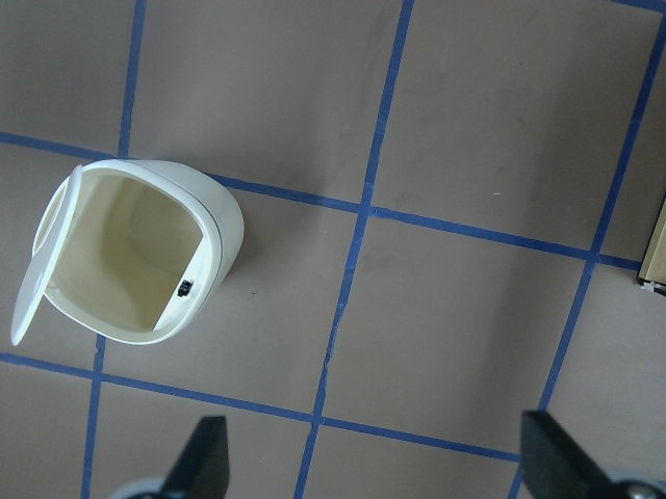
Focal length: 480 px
Prompt: Looking at this photo, is the spot at pixel (233, 458) or the spot at pixel (644, 62) farther from where the picture was taken?
Response: the spot at pixel (233, 458)

Prompt: Is the spot at pixel (405, 360) farther from the camera than the spot at pixel (321, 31), or is it the other way around?
Response: the spot at pixel (405, 360)

Prompt: Is the spot at pixel (579, 109) nearer than 190mm to the camera or not?
Response: nope

